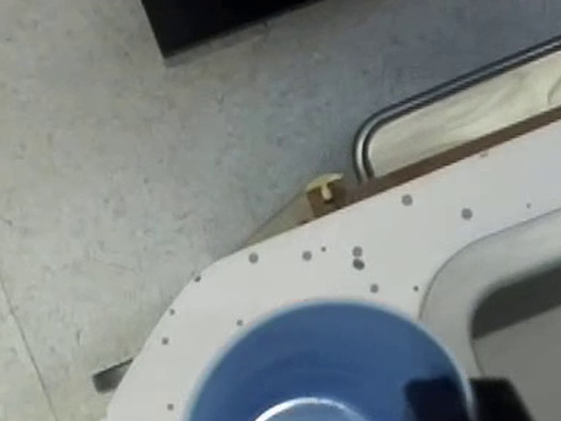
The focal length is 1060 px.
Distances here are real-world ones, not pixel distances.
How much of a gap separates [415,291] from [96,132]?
602mm

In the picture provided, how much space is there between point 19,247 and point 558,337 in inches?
22.47

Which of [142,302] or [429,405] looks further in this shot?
[142,302]

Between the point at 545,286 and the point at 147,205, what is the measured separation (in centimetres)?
54.0

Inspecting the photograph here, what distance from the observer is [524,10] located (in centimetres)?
90.3

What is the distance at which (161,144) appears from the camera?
0.867 metres

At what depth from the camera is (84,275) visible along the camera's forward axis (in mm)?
851

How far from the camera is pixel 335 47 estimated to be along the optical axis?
88.7cm

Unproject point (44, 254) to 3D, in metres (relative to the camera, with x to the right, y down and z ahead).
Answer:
(-0.188, 0.036, 0.850)

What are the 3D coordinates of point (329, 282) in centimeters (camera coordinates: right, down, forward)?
(1.4, 2.0, 29.4)

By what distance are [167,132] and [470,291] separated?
23.47 inches

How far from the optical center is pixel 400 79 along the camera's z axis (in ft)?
2.915

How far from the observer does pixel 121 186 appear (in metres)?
0.861

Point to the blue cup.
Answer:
[303,392]

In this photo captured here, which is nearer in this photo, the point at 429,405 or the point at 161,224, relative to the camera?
the point at 429,405

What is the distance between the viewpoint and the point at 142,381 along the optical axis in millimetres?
289

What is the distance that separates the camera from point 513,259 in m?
0.298
